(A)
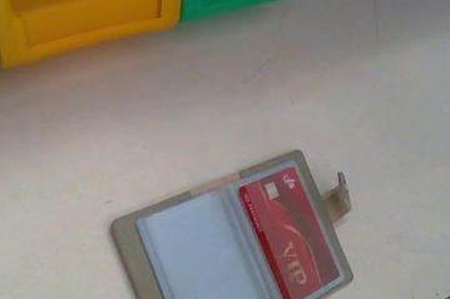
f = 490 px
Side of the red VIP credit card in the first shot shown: right.
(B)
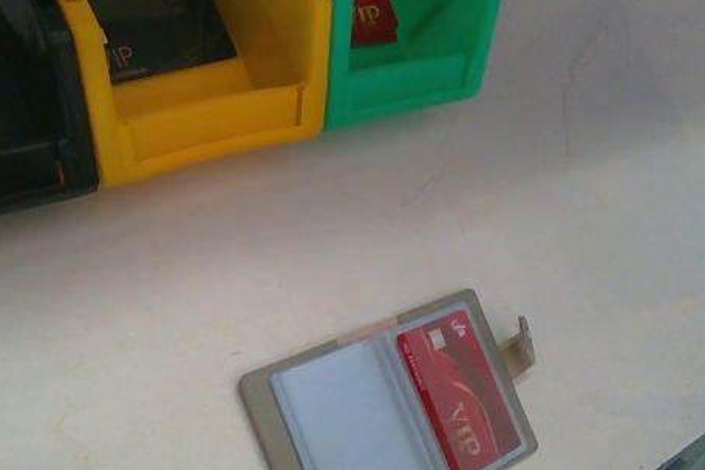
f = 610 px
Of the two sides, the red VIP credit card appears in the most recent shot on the right.
